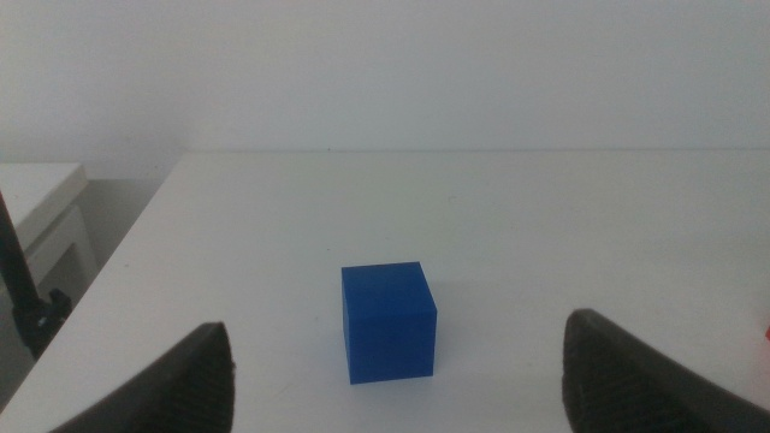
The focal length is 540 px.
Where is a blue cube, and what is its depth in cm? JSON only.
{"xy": [388, 321], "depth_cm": 30.7}
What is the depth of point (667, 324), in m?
0.38
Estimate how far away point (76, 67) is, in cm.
58.6
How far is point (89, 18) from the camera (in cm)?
56.2
